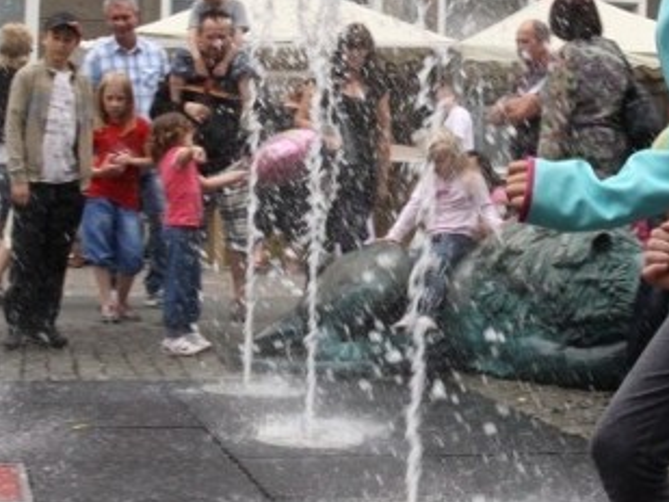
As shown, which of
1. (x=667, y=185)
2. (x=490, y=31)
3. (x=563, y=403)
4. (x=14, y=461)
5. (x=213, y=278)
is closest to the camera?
(x=667, y=185)

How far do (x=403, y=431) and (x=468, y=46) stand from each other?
11.7 m

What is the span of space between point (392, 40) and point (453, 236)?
8.58 meters

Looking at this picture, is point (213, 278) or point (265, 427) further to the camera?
point (213, 278)

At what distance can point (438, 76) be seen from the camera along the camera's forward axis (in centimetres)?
1620

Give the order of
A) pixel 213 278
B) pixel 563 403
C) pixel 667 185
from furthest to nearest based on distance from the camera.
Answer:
pixel 213 278 → pixel 563 403 → pixel 667 185

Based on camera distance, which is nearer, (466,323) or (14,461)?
(14,461)

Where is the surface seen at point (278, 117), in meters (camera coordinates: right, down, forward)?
(-0.37, -0.88, 11.46)

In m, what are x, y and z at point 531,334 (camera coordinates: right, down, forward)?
(1.00, 0.42, 8.79)

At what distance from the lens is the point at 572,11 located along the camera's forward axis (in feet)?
25.3

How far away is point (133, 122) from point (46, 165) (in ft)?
2.96

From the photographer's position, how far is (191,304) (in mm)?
9772

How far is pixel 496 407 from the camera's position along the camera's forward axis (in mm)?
7798

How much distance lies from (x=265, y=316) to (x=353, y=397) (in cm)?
340

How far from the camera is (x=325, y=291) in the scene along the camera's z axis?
951cm

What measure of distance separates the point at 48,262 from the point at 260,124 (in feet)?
6.53

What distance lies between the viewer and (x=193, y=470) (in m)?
6.04

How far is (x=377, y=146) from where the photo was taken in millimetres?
11350

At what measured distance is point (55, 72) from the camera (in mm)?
10171

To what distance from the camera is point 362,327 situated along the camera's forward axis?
930cm

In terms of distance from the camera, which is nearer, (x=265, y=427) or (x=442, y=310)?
(x=265, y=427)

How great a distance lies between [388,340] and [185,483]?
11.6 feet

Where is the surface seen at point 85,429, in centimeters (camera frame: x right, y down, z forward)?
(-99, 71, 687)
